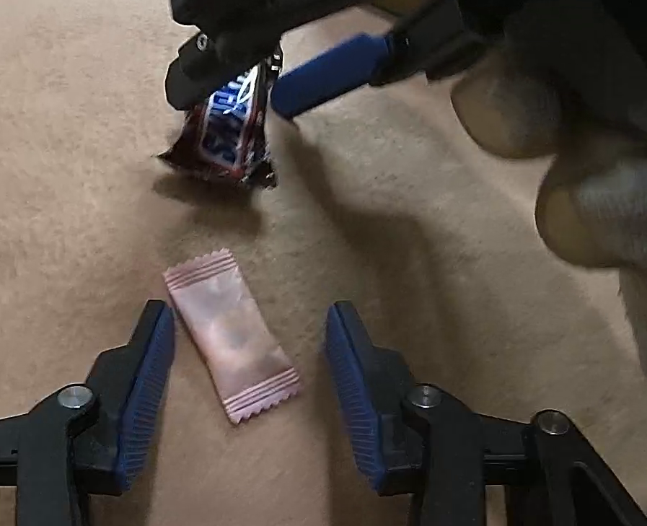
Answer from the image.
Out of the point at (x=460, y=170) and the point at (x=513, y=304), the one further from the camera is the point at (x=460, y=170).
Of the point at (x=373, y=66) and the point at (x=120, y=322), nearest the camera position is the point at (x=120, y=322).
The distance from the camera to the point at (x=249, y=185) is 15 cm.
